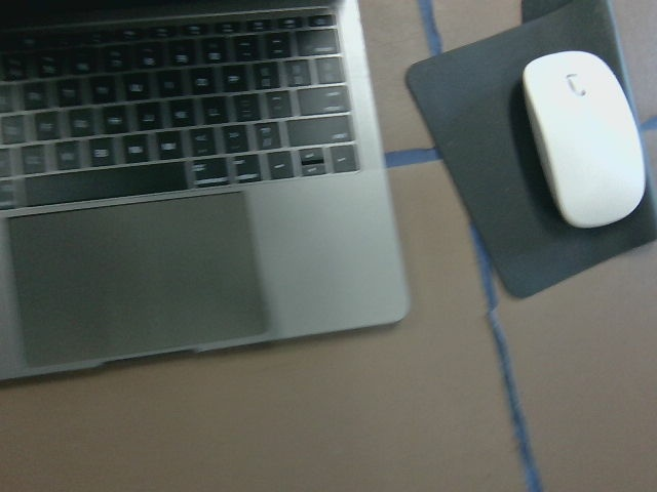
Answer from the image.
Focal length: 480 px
Looking at this photo, is pixel (38, 167) or pixel (600, 39) farther from where the picture was taken?
pixel (600, 39)

For this image, determine the depth of pixel (249, 405). (in meters) A rough figure will do.
roughly 0.27 m

How far would I have to move to get from pixel (600, 39) to pixel (453, 173) in a straight line in meters? A rough figure will do.
roughly 0.14 m

Where along the depth axis is pixel (13, 390), counting from the camera in meters? A rough figure will do.
roughly 0.26 m

